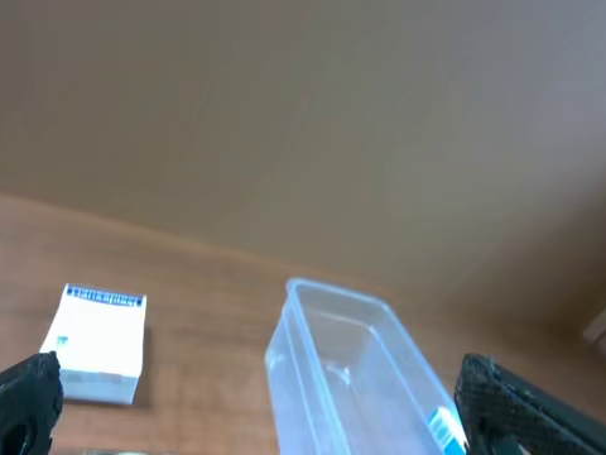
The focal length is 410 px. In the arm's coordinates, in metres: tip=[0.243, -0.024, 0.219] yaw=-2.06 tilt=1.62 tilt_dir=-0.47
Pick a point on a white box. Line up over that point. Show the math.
White box: pixel (96, 335)
Going straight down, the gripper lands: below the image
Offset right in the image ≈ -0.077 m
Offset up in the image ≈ 0.211 m
Image right, in the arm's axes = (cos(yaw), sin(yaw)) = (cos(-2.06), sin(-2.06)) = (-0.470, -0.883)
Image up, in the arm's axes = (-sin(yaw), cos(yaw)) = (0.883, -0.470)
Move = offset right × image right + offset up × image up = -0.077 × (-0.470, -0.883) + 0.211 × (0.883, -0.470) = (0.223, -0.031) m
New position = tip + move = (0.243, -0.024) + (0.223, -0.031) = (0.466, -0.055) m
Length of the move = √(0.223² + (-0.031)²) = 0.225 m
Lined up before moving (within 0.02 m)? 0.225 ≥ 0.02, so no
